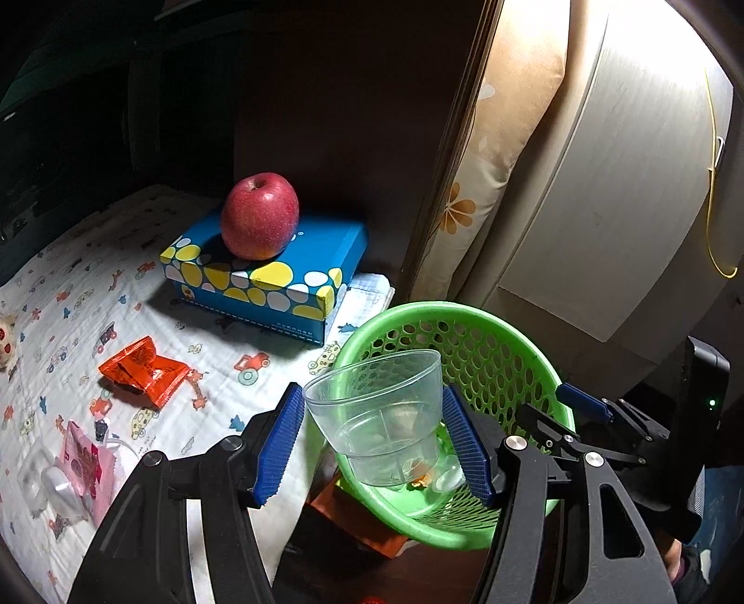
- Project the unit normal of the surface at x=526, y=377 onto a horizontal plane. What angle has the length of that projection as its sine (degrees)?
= 78
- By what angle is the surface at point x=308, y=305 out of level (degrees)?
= 83
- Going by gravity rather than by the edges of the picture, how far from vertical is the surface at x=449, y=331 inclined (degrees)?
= 8
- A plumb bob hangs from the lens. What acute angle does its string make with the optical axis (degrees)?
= 45
